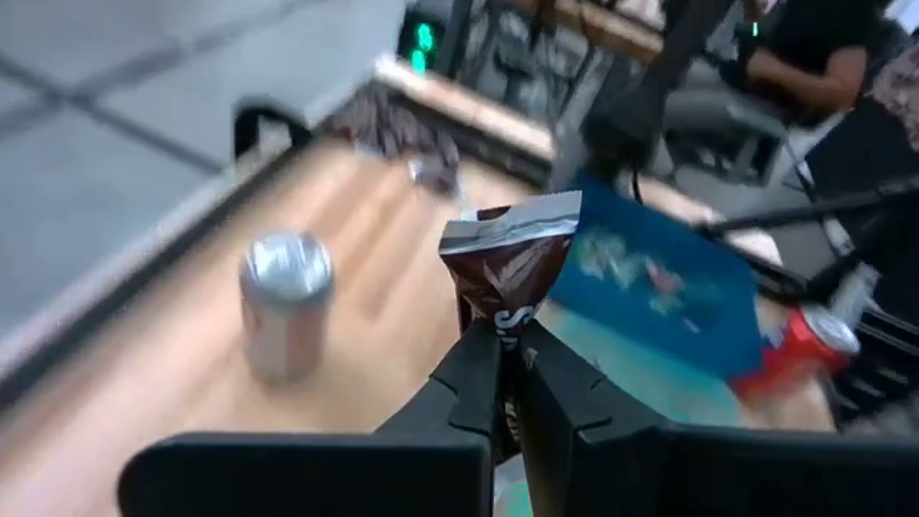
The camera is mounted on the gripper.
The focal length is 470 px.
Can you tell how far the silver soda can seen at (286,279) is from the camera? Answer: 312 millimeters.
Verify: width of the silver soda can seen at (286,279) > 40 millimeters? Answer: Yep.
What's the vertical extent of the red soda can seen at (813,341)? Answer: 130 millimeters.
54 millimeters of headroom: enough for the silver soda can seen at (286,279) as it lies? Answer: Nope.
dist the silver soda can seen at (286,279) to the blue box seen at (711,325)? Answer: 531 millimeters.
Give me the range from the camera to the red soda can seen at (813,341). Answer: 451 millimeters.
